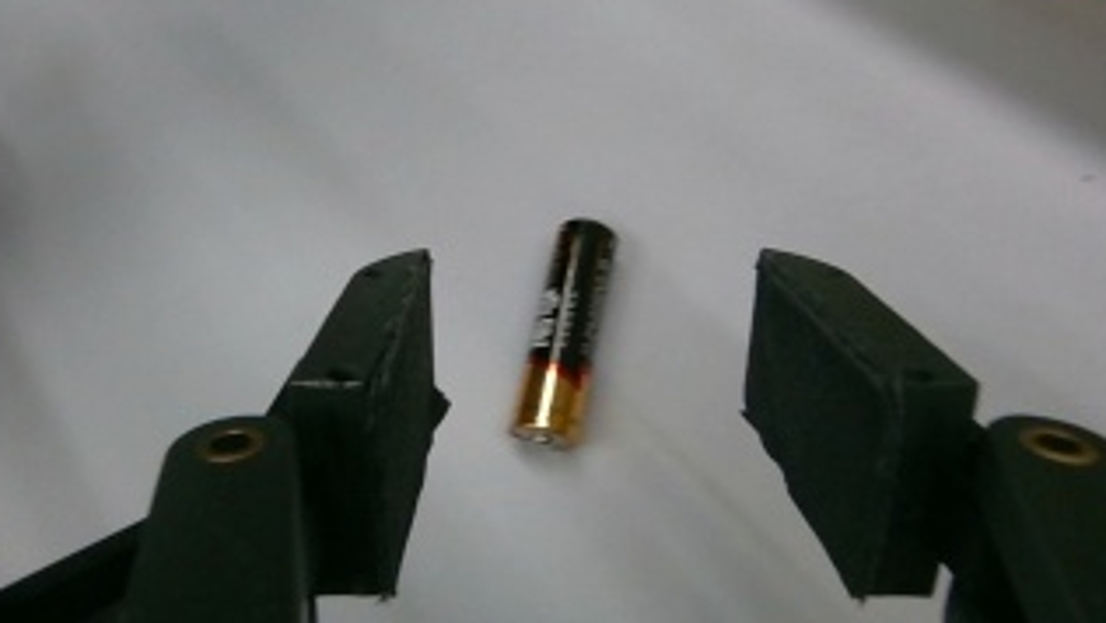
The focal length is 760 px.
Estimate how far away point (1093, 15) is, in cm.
19.0
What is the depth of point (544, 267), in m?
0.178
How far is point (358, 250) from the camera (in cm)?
19.0
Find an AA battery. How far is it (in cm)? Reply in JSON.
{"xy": [568, 351], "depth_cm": 15.4}
